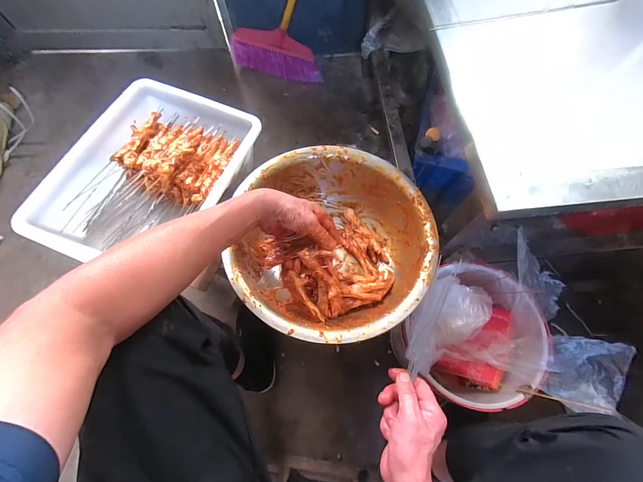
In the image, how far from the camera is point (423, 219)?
1.512 ft

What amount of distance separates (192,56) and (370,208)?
990 mm

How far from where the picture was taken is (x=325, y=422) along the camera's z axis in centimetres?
68.6

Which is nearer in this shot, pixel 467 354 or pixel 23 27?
pixel 467 354

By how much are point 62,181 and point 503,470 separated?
0.762 metres

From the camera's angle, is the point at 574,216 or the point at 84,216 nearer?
the point at 84,216

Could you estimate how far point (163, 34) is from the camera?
3.487 feet

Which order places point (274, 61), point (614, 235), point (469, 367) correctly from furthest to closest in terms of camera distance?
1. point (274, 61)
2. point (614, 235)
3. point (469, 367)

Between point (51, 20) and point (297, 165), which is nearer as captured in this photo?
point (297, 165)

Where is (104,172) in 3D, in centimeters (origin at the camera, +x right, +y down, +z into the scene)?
(-40.9, -13.0, 55.5)

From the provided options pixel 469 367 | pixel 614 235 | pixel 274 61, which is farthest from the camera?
pixel 274 61

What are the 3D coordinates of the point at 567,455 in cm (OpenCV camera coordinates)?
(24.6, 21.4, 29.5)

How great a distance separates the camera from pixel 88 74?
1108 millimetres

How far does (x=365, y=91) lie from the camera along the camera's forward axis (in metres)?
1.006

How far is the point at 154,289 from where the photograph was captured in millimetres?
268

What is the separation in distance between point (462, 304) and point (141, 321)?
473mm

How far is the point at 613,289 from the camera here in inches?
29.92

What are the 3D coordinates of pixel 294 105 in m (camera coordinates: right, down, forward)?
(-0.093, -0.463, 1.005)

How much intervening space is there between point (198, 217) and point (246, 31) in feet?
2.927

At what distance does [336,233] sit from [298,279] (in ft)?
0.329

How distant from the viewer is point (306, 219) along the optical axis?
404 millimetres

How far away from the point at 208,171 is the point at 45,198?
26.4 cm

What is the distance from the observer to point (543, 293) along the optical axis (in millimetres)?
515
